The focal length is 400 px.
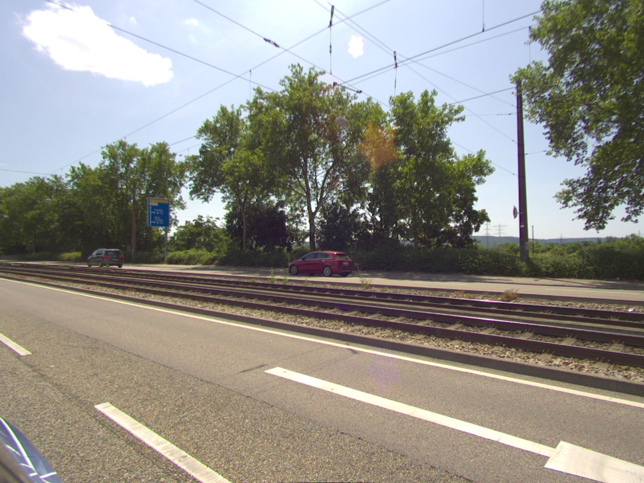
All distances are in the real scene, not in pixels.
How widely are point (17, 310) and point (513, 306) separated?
12990 millimetres

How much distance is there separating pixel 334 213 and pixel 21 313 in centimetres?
2585

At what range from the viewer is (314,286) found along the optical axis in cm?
1663

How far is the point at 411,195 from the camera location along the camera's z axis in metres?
29.1

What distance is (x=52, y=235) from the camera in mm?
79660

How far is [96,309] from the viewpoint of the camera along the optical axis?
1077 centimetres

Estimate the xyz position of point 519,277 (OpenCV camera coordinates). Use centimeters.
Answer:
(1135, 199, 2269)

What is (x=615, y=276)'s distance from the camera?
19897 mm

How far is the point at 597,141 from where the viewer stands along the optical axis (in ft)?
82.8

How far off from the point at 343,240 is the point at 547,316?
24.8 m

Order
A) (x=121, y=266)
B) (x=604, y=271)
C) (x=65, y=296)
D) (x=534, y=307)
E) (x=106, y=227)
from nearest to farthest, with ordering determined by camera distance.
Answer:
1. (x=534, y=307)
2. (x=65, y=296)
3. (x=604, y=271)
4. (x=121, y=266)
5. (x=106, y=227)

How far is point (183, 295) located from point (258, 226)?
2633cm

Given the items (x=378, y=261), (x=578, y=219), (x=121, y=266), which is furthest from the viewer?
(x=121, y=266)

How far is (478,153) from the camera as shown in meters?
27.4

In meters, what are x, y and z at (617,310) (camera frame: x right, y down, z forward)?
(7.05, 1.61, 9.37)

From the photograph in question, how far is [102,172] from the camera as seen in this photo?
186 ft

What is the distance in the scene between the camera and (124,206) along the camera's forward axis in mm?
58621

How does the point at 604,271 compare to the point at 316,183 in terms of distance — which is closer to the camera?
the point at 604,271

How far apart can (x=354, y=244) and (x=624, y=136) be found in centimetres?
2264

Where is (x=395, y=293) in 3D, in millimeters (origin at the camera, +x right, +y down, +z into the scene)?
(2514, 1713, 13649)

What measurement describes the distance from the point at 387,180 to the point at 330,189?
1077 cm

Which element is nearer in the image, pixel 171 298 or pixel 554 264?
pixel 171 298

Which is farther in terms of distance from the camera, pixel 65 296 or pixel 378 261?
pixel 378 261
